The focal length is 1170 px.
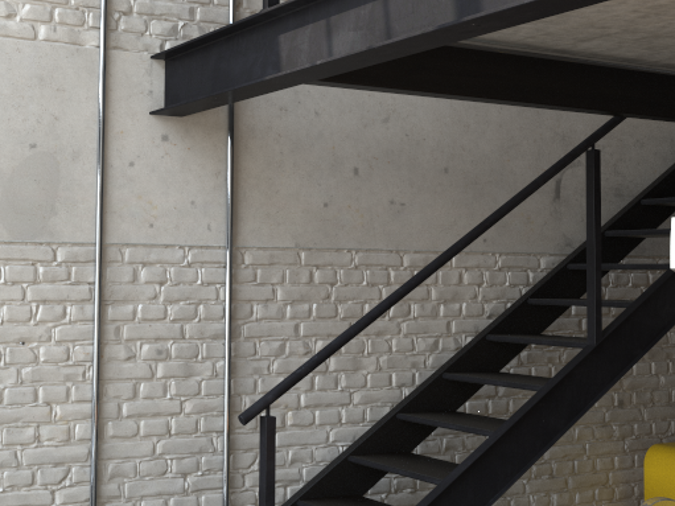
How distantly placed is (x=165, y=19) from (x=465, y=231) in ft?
5.79

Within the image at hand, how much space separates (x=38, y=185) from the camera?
4.48 m

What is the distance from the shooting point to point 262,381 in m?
4.99

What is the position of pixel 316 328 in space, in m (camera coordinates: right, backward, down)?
(-0.09, -5.13, 0.33)

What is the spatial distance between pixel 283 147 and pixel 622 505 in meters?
2.63

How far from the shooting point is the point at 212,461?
4858 millimetres

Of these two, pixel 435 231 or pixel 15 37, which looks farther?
pixel 435 231

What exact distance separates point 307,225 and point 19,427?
1.49m

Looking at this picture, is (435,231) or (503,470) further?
(435,231)

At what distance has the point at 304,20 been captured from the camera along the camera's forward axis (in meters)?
3.79

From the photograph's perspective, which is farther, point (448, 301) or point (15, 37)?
point (448, 301)

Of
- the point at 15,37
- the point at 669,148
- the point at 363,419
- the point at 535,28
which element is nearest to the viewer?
the point at 535,28

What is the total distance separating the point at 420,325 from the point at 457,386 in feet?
1.13

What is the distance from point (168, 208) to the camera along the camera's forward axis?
4.77m

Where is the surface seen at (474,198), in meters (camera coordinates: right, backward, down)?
(0.65, -5.60, -0.26)

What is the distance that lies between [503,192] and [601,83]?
1149 mm

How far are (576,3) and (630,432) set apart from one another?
3.79 metres

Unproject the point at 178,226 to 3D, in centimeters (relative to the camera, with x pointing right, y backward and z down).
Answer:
(-65, -479, -11)

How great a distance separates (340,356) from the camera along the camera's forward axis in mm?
5203

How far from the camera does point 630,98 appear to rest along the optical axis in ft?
15.5

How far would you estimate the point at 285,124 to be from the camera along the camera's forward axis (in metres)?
5.06

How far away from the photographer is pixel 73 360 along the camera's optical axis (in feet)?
14.9

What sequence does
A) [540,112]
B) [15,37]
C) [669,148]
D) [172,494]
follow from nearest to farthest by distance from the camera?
[15,37], [172,494], [540,112], [669,148]
